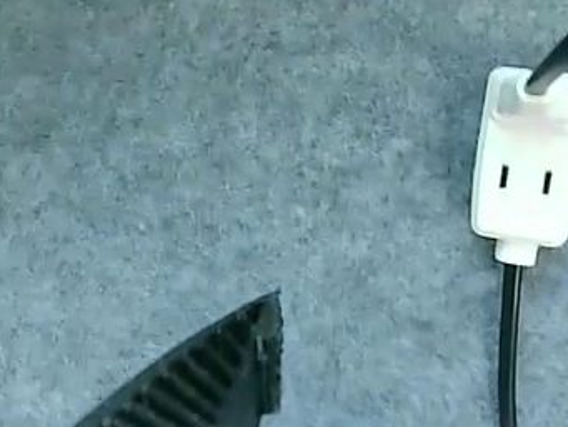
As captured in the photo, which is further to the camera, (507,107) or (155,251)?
(155,251)

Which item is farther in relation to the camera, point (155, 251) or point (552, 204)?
point (155, 251)

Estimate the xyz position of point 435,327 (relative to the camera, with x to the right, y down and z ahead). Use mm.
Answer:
(49, 37, 240)

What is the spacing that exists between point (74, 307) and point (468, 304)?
5.63 inches

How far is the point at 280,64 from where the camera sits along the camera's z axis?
0.809 ft

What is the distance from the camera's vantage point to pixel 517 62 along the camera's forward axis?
223 millimetres

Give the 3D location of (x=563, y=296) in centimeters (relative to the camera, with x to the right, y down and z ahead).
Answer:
(8.5, 2.5, 22.7)

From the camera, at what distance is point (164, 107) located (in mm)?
261

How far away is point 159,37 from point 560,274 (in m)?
0.152

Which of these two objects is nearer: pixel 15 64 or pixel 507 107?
pixel 507 107

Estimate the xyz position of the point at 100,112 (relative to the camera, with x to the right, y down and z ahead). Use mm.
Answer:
(-64, -35, 268)

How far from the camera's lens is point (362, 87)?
9.42 inches

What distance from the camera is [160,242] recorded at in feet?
0.875

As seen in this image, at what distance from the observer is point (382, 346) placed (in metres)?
0.246

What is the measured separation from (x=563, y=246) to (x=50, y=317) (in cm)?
18.3

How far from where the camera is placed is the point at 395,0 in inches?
9.17

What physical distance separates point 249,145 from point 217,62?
3.0cm

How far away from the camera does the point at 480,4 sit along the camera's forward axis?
0.225 metres

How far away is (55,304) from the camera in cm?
28.3
